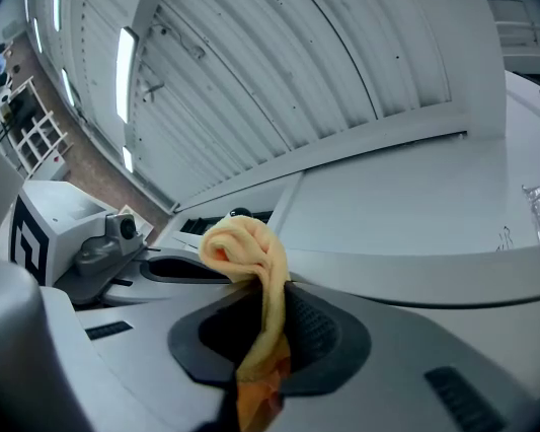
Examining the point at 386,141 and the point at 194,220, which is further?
the point at 194,220

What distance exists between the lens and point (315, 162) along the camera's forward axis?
1.074 m

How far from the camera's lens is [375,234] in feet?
1.803

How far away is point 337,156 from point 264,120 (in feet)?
2.198

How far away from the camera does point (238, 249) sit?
101mm

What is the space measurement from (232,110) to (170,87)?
0.806m

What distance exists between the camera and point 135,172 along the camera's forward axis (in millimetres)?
3679

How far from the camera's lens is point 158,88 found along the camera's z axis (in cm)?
84.7

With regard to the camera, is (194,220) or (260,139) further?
(194,220)

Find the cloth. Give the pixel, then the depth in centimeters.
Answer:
(250,259), 10.2 centimeters

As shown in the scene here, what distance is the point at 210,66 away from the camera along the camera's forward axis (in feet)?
2.807

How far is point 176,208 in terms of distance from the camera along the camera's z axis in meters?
4.504

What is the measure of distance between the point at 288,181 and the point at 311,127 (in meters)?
0.461

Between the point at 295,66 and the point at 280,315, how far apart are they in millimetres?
1194

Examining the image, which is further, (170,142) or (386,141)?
(170,142)

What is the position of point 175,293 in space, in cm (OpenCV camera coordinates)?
(-6.3, 5.3, 8.8)

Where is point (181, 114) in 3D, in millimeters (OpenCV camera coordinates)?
(-1013, -1147, 1398)

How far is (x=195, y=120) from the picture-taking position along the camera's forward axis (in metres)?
1.419
